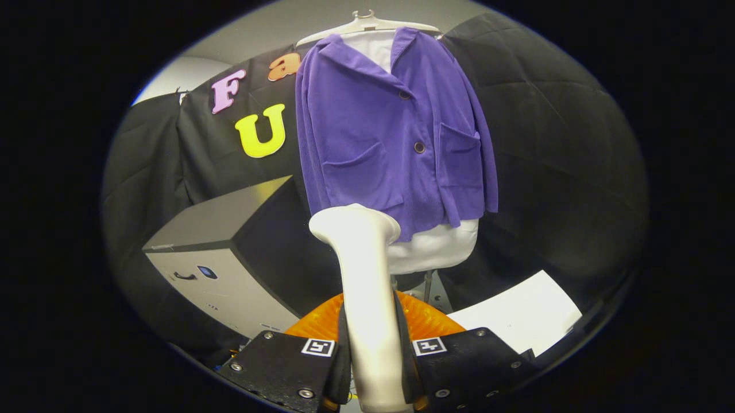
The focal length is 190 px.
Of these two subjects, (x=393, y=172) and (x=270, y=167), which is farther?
(x=270, y=167)

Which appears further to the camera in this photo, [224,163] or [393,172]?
[224,163]

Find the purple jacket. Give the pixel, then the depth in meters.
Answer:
[390, 137], 0.334 meters

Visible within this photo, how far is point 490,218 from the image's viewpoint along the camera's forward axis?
2.668ft

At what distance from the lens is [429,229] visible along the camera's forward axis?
39.2 centimetres

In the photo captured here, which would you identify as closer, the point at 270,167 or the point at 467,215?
the point at 467,215

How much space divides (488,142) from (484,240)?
2.427 feet

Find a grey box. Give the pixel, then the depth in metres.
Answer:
(224, 253), 0.215 metres

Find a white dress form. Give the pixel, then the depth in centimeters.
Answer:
(436,246), 41.5 centimeters

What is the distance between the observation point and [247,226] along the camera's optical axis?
0.815ft

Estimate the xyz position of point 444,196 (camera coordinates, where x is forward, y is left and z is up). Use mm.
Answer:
(339, -138, 39)

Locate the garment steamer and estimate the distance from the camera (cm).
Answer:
[364, 287], 11.5 cm

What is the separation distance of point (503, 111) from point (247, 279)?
1034 mm

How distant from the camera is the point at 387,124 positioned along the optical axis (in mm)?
324

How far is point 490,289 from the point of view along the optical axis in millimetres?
754

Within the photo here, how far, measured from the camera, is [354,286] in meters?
0.12

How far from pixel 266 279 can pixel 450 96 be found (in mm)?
515

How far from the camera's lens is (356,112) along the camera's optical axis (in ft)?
1.04

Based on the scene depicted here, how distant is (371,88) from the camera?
28.9 centimetres

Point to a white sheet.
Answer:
(517, 315)

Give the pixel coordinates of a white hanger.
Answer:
(367, 26)

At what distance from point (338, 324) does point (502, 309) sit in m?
0.58

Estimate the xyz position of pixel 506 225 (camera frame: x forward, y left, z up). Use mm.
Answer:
(704, -620, -61)
